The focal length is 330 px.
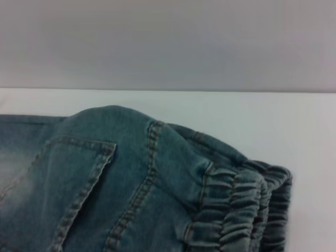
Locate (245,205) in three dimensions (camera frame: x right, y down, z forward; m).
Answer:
(0.058, 0.060, 0.249)

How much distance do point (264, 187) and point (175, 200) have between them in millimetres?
72

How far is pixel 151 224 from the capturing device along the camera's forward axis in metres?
0.267

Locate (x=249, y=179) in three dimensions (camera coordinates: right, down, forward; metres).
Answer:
(0.063, 0.041, 0.259)

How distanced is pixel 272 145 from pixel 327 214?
78 mm

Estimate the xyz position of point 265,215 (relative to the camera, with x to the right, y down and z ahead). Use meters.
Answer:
(0.075, 0.069, 0.258)

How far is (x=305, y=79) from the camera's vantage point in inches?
13.14

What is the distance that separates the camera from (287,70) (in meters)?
0.331

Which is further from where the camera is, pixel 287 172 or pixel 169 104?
pixel 169 104

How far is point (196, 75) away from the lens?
371 mm

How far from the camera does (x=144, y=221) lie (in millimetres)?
270

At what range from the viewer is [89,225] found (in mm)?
285

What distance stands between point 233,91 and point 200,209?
164 millimetres

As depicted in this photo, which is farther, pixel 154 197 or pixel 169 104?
pixel 169 104

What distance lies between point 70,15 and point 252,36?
0.185 metres

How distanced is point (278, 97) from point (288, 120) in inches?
1.31

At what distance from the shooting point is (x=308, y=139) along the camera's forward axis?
30.9 cm

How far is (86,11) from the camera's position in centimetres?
33.8

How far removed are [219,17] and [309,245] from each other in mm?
203

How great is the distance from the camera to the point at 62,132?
34.5 centimetres
